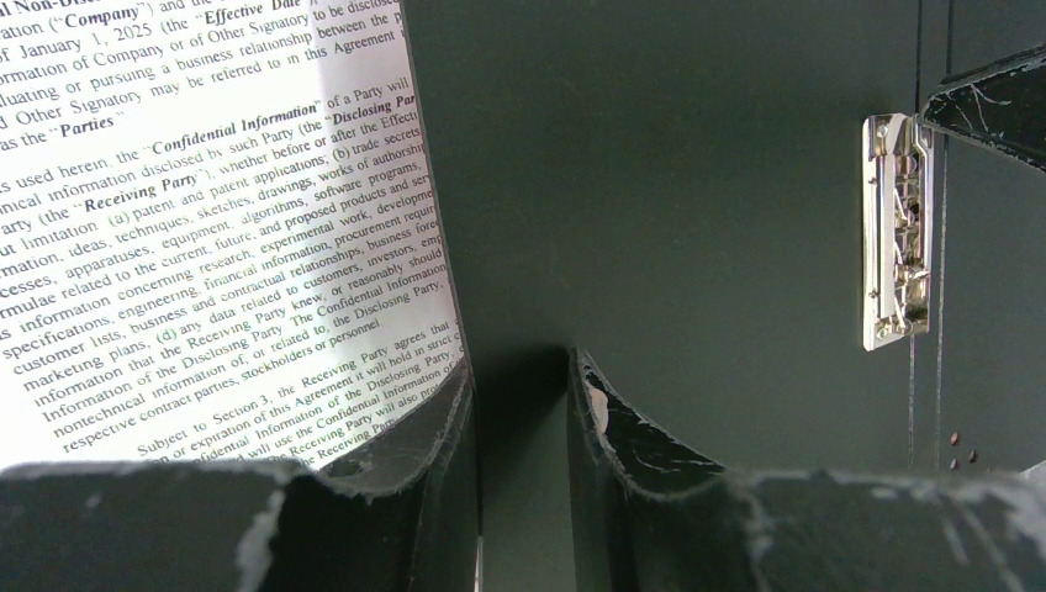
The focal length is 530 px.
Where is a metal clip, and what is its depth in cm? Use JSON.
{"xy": [898, 141], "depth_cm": 21.8}
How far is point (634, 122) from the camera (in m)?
0.160
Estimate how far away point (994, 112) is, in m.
0.187
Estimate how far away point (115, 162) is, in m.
0.124
